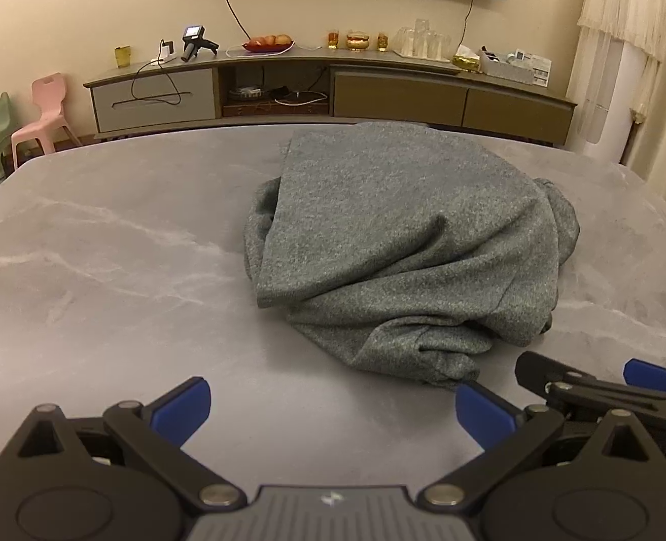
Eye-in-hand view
### The spot at (196,139) — depth?
1. 13.5 centimetres
2. 26.8 centimetres
3. 53.3 centimetres
4. 106.1 centimetres
3

### Along the camera's optical axis, how much farther is the spot at (577,43) than the spot at (370,157)?
1. 477.4 centimetres
2. 122.0 centimetres
3. 241.4 centimetres
4. 61.7 centimetres
2

### What is the depth value of the spot at (428,372)?
1. 18.6 centimetres
2. 40.3 centimetres
1

### How much farther from the camera is the spot at (399,6) than the spot at (557,192)?
1. 113.4 centimetres
2. 221.4 centimetres
1

### What's the spatial distance between the spot at (529,348) and the spot at (196,139)?
1. 18.6 centimetres
2. 31.2 centimetres
3. 52.3 centimetres
4. 11.1 centimetres
3

### In this photo, does the spot at (529,348) lie less than 10 centimetres from the point the shot was taken from?
1. No
2. Yes
1

### What's the 3D distance the spot at (577,43) to the spot at (428,372)?
1. 73.2 centimetres
2. 41.4 centimetres
3. 229.7 centimetres
4. 129.7 centimetres
3

